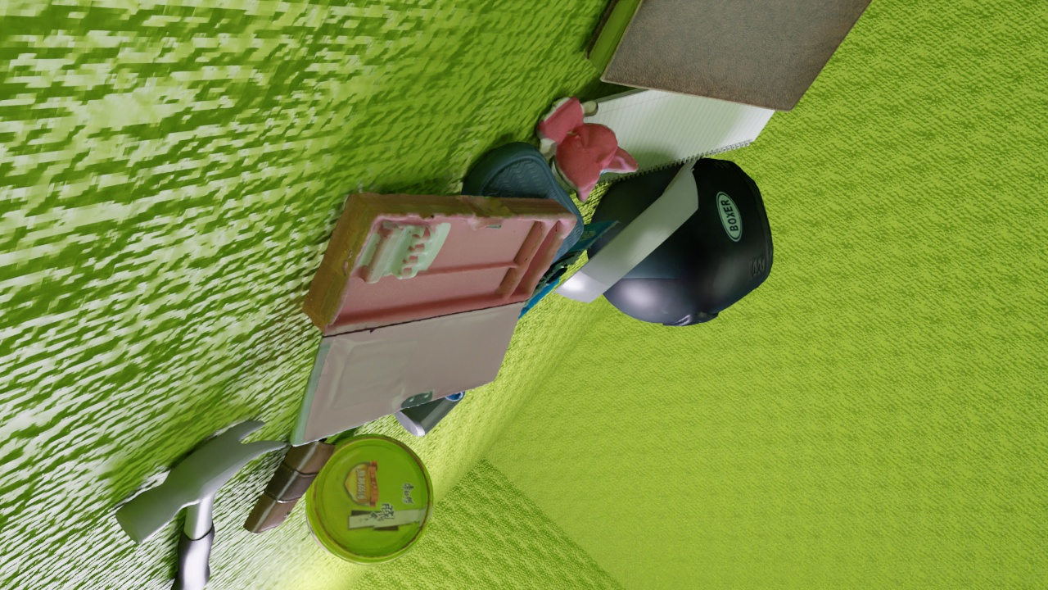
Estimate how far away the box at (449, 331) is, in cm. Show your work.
Edges: (292, 444), (575, 218)
Physical size ≈ 26.5 cm
Size in the image = √((575 − 292)² + (444 − 218)²) = 362 px
Focal length ≈ 750 px
Depth = focal length × physical size ÷ size in the image = 750 × 26.5 ÷ 362 = 54.9 cm
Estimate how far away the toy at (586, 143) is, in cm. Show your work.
Edges: (563, 97), (621, 173)
Physical size ≈ 8.2 cm
Size in the image = √((621 − 563)² + (173 − 97)²) = 96 px
Depth = focal length × physical size ÷ size in the image = 750 × 8.2 ÷ 96 = 64.1 cm
